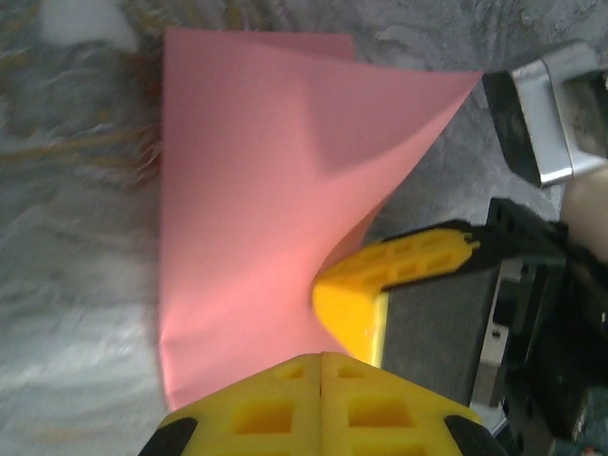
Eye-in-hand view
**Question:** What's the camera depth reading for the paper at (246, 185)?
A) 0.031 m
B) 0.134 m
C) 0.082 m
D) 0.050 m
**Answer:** B) 0.134 m

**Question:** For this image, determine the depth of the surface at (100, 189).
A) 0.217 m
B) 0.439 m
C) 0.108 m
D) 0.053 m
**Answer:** C) 0.108 m

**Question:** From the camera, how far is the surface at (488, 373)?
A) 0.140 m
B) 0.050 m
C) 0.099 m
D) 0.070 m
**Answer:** A) 0.140 m

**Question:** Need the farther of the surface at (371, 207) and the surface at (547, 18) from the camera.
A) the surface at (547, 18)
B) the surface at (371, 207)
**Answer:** A) the surface at (547, 18)

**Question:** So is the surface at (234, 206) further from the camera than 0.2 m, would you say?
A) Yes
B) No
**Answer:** B) No

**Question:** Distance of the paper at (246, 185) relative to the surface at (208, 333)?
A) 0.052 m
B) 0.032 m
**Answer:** A) 0.052 m

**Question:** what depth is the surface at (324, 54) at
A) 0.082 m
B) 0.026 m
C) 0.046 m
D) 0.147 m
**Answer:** D) 0.147 m

